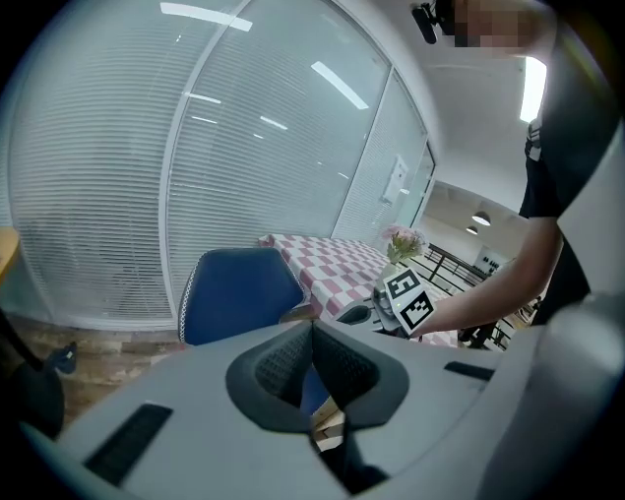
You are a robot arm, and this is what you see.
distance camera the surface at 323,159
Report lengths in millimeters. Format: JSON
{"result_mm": 870}
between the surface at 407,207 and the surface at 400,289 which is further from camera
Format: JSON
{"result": "surface at 407,207"}
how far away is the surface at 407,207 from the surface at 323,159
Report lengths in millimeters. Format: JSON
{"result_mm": 1890}
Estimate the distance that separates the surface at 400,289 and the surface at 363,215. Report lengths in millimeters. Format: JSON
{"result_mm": 1273}
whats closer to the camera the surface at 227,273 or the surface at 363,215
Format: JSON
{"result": "surface at 227,273"}
